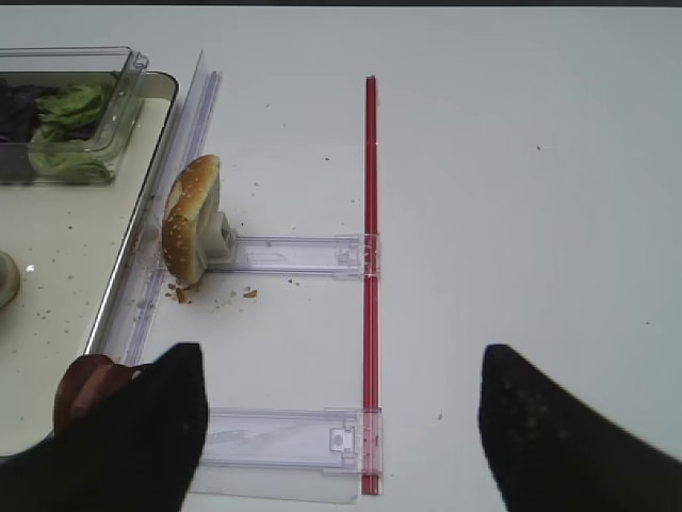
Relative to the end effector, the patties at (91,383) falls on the left.
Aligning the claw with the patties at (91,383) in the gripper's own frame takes 5.4 in to the left and 4.1 in down.
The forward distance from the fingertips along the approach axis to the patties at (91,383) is 5.6 in.
